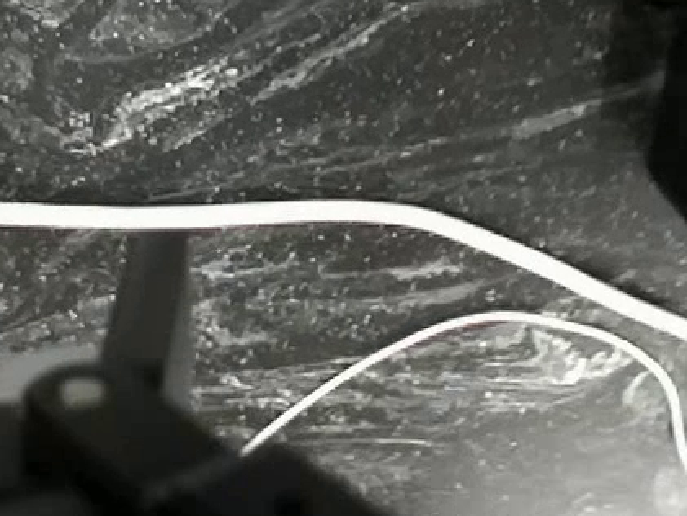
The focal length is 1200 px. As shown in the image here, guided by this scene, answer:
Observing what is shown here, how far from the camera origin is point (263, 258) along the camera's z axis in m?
0.53

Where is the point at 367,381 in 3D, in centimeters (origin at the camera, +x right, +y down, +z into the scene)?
(1.1, 5.8, 57.9)

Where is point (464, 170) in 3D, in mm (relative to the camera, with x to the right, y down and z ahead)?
(52, -38, 518)

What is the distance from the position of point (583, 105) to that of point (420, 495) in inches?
9.08

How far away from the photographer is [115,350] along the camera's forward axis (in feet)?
0.42

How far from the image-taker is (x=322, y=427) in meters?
0.59

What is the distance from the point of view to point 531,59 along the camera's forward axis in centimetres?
49.3

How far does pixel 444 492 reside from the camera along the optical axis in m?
0.63

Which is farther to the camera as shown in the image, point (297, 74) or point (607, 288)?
point (607, 288)

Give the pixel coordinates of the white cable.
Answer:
[12,213]

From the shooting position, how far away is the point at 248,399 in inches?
22.60

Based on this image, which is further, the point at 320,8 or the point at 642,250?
the point at 642,250

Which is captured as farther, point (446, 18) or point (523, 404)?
point (523, 404)

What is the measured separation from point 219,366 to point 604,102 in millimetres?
210

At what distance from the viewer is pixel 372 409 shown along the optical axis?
1.938 feet

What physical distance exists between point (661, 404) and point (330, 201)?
21.9 centimetres

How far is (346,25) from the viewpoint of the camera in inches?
18.47

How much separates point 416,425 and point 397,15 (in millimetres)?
221
